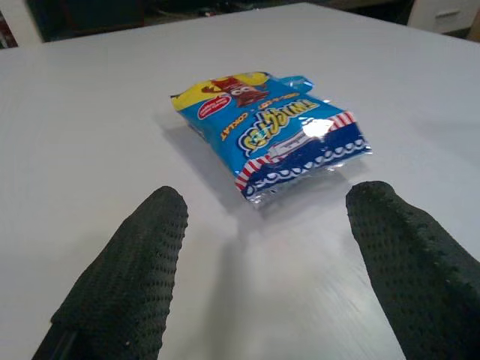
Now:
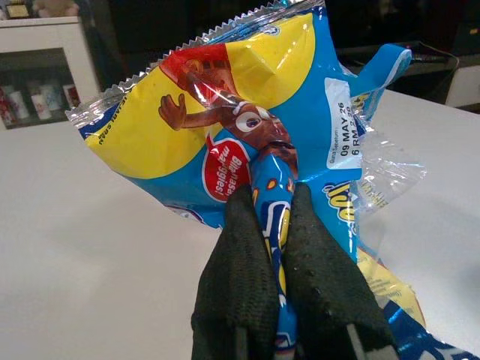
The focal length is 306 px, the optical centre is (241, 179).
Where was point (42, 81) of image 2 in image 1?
out of view
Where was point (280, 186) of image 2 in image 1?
moved
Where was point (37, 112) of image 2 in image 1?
out of view
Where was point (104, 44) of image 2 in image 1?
out of view
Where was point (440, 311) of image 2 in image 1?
hidden
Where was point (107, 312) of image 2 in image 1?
[44, 209]
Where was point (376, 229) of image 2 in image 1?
hidden
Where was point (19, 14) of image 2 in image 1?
out of view
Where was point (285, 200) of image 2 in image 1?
moved
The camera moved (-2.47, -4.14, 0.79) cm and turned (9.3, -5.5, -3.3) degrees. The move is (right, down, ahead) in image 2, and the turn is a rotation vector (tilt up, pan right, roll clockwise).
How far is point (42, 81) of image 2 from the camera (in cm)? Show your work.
In image 1: out of view, so can't triangulate
Estimated depth: about 102.8 cm
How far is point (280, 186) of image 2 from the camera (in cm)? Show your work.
In image 1: it moved, so can't triangulate
Estimated depth: about 8.3 cm
